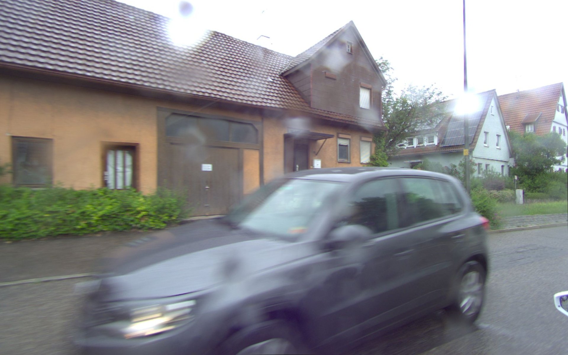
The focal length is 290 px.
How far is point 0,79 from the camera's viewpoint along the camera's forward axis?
23.5 ft

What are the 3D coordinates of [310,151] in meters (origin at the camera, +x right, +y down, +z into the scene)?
(1.08, -1.22, 12.87)

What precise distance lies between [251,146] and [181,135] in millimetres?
2643

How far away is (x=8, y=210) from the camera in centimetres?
632

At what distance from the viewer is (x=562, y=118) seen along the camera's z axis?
117ft

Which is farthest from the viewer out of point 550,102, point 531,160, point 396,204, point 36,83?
point 550,102

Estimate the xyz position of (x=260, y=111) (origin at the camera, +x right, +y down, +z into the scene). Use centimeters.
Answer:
(-100, -249, 1117)

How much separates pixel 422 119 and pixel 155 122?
586 inches

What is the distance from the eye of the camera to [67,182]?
790 centimetres

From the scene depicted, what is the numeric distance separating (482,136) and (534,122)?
16579mm

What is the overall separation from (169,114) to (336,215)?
7.46 meters

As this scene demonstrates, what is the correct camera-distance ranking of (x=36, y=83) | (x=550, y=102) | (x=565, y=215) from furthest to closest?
(x=550, y=102) → (x=565, y=215) → (x=36, y=83)

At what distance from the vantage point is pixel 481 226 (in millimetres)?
3391

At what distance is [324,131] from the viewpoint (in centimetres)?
1338

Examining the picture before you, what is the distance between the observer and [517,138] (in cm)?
2456

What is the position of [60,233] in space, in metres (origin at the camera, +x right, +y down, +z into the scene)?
(-5.05, 1.16, 6.52)

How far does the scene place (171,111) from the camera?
377 inches

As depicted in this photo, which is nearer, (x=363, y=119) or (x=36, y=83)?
(x=36, y=83)

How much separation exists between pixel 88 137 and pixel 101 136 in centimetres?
34

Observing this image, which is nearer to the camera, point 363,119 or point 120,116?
point 120,116

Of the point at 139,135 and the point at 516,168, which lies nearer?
the point at 139,135

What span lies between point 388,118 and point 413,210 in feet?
59.2

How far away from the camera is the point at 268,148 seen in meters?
11.6
